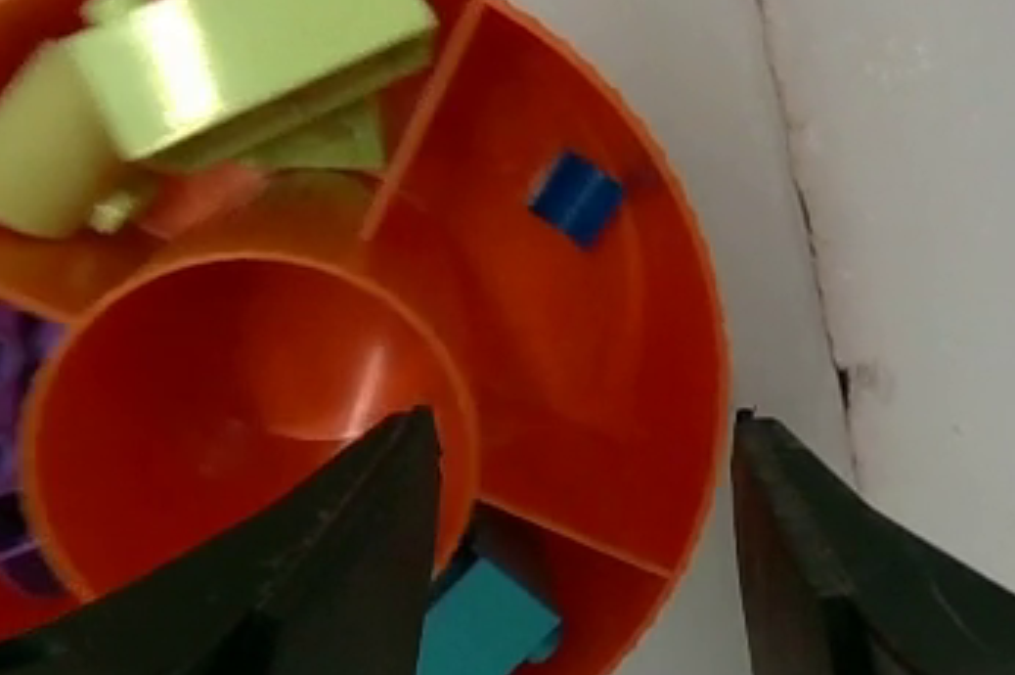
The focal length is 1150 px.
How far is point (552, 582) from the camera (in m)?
0.216
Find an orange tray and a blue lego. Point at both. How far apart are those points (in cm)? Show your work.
Orange tray: pixel (227, 350), depth ~ 22.7 cm
Blue lego: pixel (579, 195), depth ~ 24.5 cm
Gap in the image plane ~ 7.6 cm
Depth gap = 24.5 - 22.7 = 1.8 cm
Total distance = sqrt(gap in the image plane**2 + depth gap**2) = sqrt(7.6**2 + 1.8**2) = 7.8 cm
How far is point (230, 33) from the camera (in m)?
0.163
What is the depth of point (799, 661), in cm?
9.5
